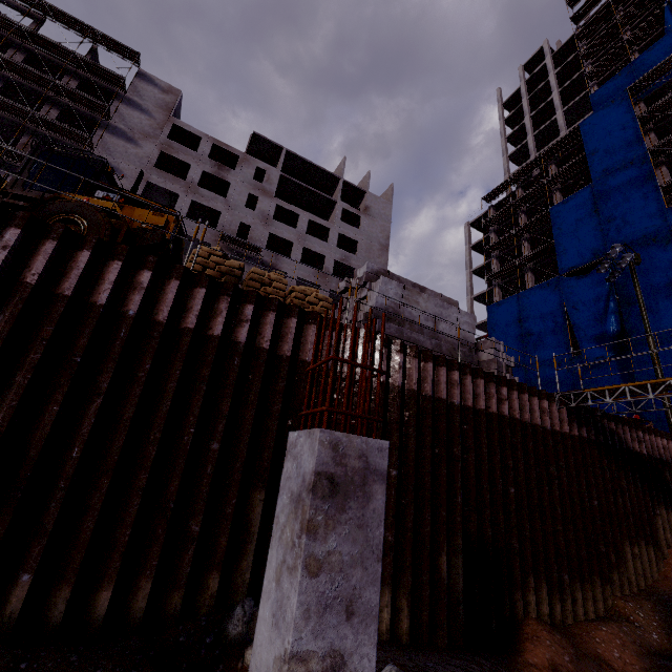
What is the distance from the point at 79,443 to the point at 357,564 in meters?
5.06

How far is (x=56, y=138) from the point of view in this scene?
28.8 meters

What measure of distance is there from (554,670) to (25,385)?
37.1 ft

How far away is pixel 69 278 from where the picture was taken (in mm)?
5750

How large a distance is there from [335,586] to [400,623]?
6433 millimetres

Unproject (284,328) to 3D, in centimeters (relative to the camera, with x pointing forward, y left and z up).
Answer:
(750, 116, 18)

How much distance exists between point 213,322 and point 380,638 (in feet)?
22.9

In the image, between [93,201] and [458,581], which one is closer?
[458,581]

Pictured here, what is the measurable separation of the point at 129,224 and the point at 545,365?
32.3 meters

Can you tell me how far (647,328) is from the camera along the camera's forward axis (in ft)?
62.0

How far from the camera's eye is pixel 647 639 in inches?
339

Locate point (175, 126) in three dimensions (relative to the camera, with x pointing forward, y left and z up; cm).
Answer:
(3491, 1664, 2176)

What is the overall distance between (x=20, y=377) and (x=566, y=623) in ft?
44.0

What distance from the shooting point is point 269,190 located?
3784 centimetres

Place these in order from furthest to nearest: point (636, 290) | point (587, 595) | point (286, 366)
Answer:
point (636, 290) > point (587, 595) > point (286, 366)

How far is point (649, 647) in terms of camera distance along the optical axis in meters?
8.43

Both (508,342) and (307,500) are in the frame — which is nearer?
(307,500)

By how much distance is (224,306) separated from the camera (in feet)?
22.6

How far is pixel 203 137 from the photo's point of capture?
117 feet

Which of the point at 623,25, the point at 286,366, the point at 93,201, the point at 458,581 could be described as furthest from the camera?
the point at 623,25

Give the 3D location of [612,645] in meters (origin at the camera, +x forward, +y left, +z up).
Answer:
(8.16, -6.72, -7.51)

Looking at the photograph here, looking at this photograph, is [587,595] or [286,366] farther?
[587,595]

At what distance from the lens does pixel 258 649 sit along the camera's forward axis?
223 cm
